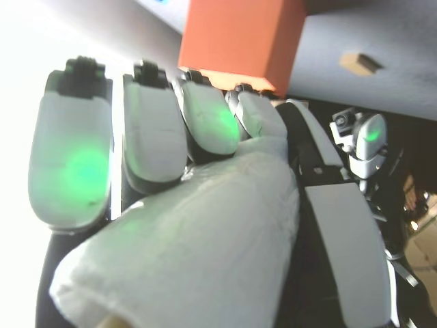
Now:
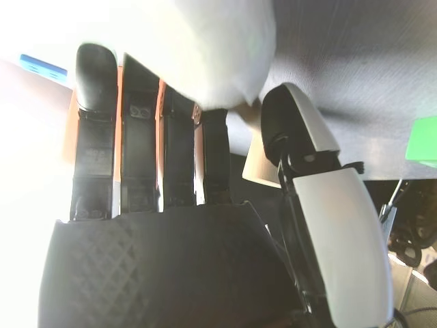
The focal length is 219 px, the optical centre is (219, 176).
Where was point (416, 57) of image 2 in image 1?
out of view
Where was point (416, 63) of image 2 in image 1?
out of view
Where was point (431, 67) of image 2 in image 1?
out of view
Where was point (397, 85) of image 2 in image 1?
out of view
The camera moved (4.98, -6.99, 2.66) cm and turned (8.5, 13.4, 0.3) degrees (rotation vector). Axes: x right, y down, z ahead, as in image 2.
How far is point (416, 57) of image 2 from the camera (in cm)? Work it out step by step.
Same point in image 1: out of view, so can't triangulate
Depth by eye ≈ 8.7 cm
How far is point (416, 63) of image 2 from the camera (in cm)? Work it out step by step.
Same point in image 1: out of view, so can't triangulate
Depth by eye ≈ 9.1 cm
